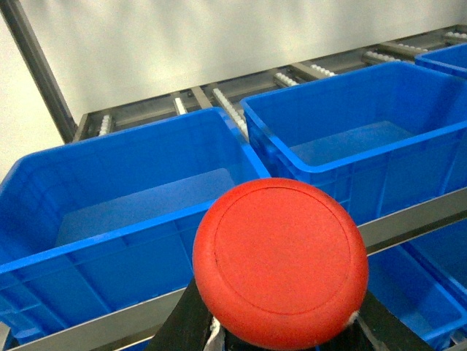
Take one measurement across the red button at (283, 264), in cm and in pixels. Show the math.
Actual span ≈ 3.8 cm
Endpoints: (193, 264), (368, 264)
Apparent span = 368 − 193 = 175 px
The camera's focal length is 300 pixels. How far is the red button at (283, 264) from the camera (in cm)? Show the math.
Distance = focal length × actual span / apparent span = 300 × 3.8 / 175 = 6.5 cm
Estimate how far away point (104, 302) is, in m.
0.420
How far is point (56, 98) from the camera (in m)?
0.937
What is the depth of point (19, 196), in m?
0.517
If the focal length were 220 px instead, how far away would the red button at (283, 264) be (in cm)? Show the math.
Distance = focal length × actual span / apparent span = 220 × 3.8 / 175 = 4.8 cm
